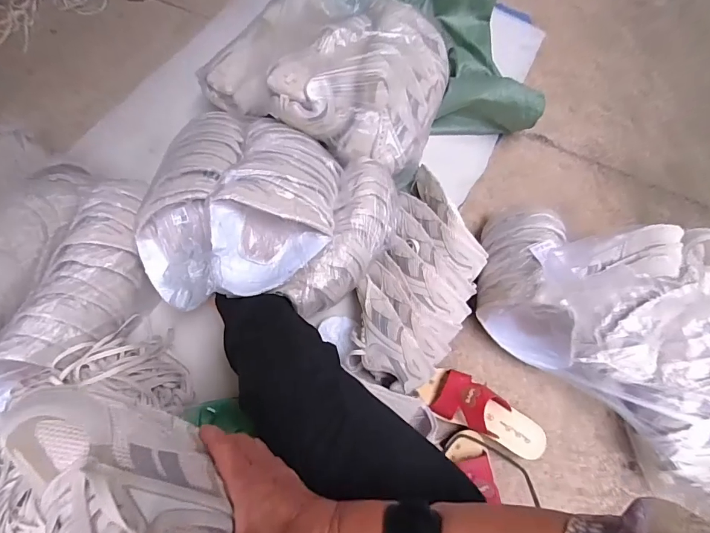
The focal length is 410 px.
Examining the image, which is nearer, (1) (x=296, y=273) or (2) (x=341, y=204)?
(1) (x=296, y=273)

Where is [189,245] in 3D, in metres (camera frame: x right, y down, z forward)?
(-0.264, -0.034, 0.639)

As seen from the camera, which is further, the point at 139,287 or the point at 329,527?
the point at 139,287

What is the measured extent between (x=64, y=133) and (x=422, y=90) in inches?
29.52

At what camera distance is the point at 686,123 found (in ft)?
3.387

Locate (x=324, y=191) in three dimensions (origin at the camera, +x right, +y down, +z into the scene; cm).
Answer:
(-5.3, -12.6, 68.9)

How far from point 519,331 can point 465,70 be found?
59.1cm

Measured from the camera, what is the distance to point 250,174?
0.631m

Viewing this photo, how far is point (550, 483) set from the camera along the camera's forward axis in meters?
0.755

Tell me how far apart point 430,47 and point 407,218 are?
0.348 metres

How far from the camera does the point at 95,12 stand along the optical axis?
1022mm

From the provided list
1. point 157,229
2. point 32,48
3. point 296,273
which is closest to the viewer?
point 296,273

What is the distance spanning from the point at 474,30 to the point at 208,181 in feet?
2.636

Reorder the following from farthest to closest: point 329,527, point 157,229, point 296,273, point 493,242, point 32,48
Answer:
point 32,48, point 493,242, point 157,229, point 296,273, point 329,527

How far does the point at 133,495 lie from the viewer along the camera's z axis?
0.919 feet

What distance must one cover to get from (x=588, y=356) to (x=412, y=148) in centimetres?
48.1

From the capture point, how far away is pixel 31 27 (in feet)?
3.216

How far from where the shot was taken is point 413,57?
78.3 cm

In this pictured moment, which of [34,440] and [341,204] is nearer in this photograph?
[34,440]

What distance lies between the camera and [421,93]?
2.641ft

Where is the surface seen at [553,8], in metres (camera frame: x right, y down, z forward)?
(0.527, -0.693, 1.132)

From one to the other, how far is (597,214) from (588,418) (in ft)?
1.487

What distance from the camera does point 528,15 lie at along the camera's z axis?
110.8 centimetres
